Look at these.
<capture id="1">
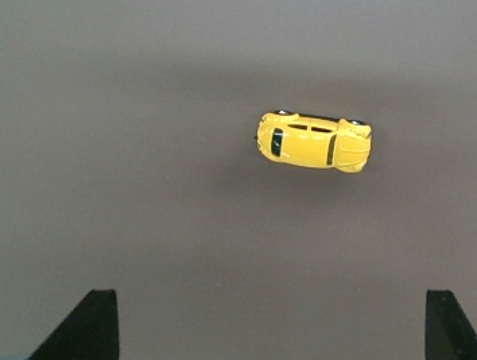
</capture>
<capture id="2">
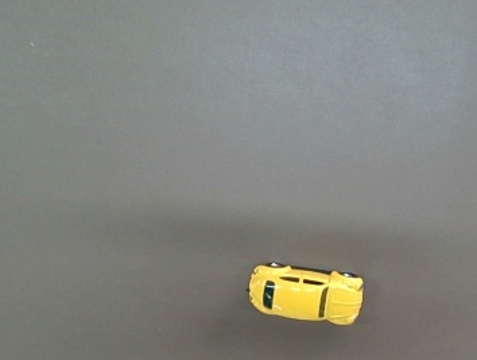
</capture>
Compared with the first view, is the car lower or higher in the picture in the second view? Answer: lower
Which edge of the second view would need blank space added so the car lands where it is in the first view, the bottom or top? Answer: bottom
